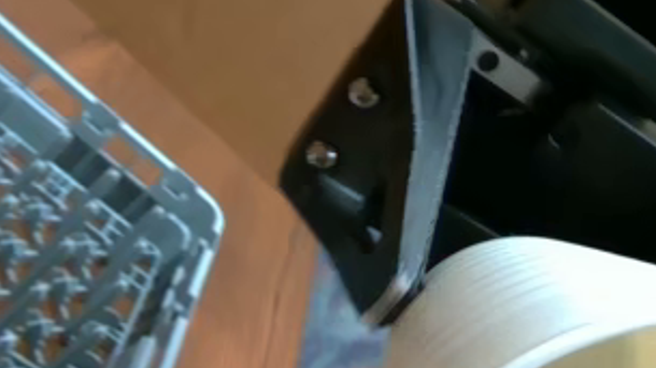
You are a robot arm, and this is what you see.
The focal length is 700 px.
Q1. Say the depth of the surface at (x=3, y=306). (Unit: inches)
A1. About 22 in from the camera.

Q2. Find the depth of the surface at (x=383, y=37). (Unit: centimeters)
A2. The camera is 18 cm from the surface at (x=383, y=37).

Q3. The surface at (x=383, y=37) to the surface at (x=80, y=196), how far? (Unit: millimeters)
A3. Close to 583 mm.

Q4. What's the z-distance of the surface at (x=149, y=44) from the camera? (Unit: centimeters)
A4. Roughly 95 cm from the viewpoint.

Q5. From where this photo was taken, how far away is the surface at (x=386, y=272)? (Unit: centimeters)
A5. Maybe 14 cm.

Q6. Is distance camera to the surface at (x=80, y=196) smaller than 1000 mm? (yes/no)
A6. Yes.

